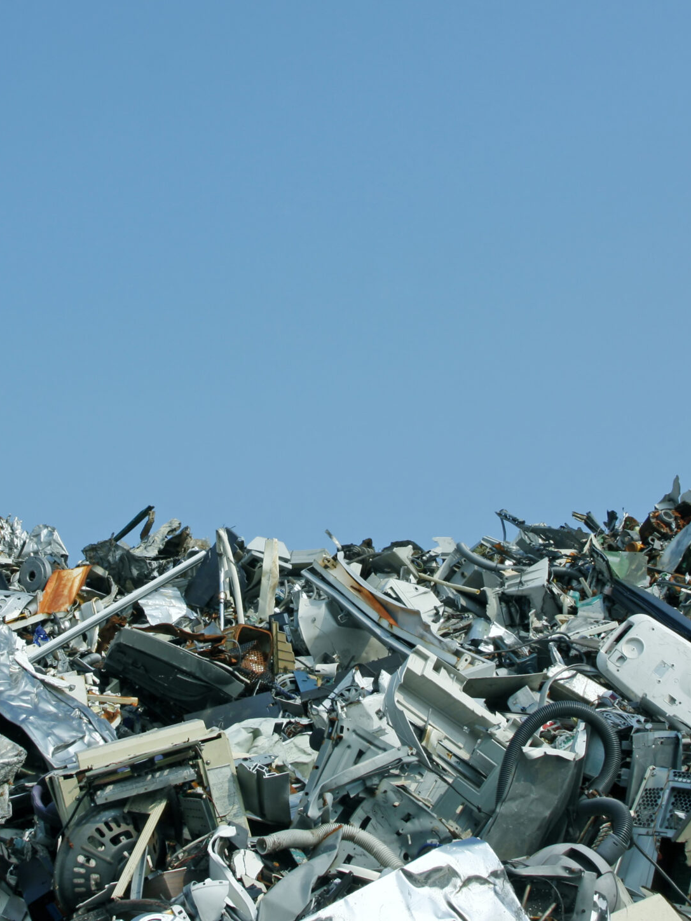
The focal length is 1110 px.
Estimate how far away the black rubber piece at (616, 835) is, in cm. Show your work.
Opposite edges: (584, 798), (616, 861)
Actual span ≈ 33.9 cm
Span in pixels = sqrt((616 - 584)^2 + (861 - 798)^2) = 71 px
Depth = focal length * actual span / span in pixels = 1110 * 33.9 / 71 = 530.0 cm
